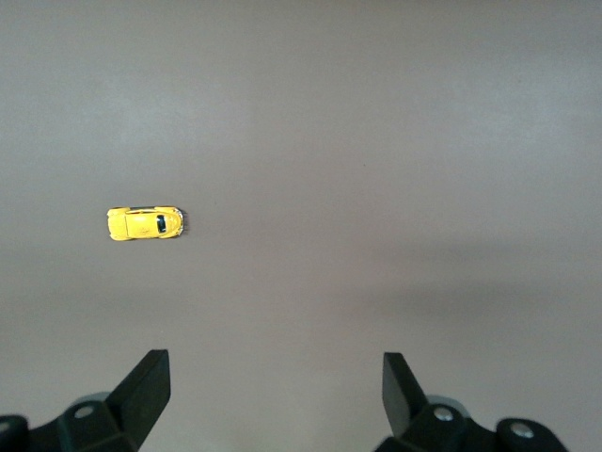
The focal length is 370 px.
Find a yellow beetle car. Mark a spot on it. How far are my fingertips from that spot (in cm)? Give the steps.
Where the fingertips would meet: pixel (279, 360), depth ≈ 16.4 cm
Yellow beetle car: pixel (162, 221), depth ≈ 51.0 cm
Ahead = object depth - fingertip depth = 51.0 - 16.4 = 34.6 cm
Right of the fingertips ≈ -18.7 cm
Down from the fingertips ≈ -6.8 cm
Total distance = √(ahead² + right² + down²) = √(34.6² + (-18.7)² + (-6.8)²) = 39.9 cm
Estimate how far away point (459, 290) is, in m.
0.555
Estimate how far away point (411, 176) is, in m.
0.527
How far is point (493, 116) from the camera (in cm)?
51.2
